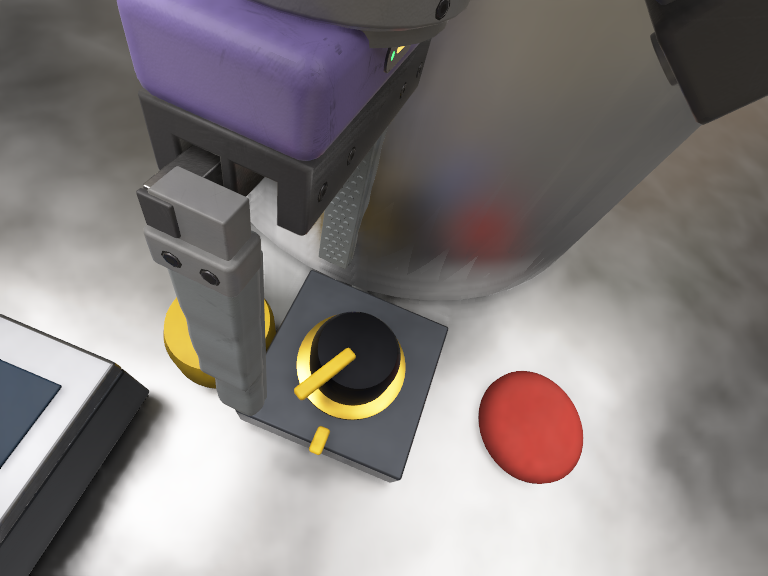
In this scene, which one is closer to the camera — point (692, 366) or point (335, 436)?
point (335, 436)

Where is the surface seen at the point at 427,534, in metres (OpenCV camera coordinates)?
(0.028, 0.158, 0.272)

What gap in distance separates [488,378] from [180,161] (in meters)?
0.287

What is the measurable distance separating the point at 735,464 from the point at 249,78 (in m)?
0.436

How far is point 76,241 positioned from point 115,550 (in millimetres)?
213

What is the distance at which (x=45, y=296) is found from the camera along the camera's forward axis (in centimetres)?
29.4

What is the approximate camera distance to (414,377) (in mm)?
286

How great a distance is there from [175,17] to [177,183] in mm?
29

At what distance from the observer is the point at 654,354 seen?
36.8 cm

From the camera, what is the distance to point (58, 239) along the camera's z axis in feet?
1.031

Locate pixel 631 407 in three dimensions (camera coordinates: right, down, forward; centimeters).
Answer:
(19.9, 9.6, 34.0)

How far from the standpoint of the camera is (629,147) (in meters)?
0.216

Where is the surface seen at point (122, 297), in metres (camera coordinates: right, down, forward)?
(-0.188, 0.007, 0.304)

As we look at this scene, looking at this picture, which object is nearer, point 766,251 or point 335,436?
point 335,436

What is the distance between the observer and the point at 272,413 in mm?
259

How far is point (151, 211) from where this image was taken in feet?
0.276

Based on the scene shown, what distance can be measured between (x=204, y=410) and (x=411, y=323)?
0.151 metres

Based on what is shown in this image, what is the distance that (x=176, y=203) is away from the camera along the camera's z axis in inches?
3.19

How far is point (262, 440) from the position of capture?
278 mm

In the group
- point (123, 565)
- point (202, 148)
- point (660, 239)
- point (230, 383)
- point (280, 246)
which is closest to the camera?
point (202, 148)

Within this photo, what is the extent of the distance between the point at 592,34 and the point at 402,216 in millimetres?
130

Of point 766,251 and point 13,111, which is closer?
point 13,111

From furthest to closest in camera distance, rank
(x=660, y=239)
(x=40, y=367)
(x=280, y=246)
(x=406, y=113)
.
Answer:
(x=660, y=239) → (x=280, y=246) → (x=40, y=367) → (x=406, y=113)
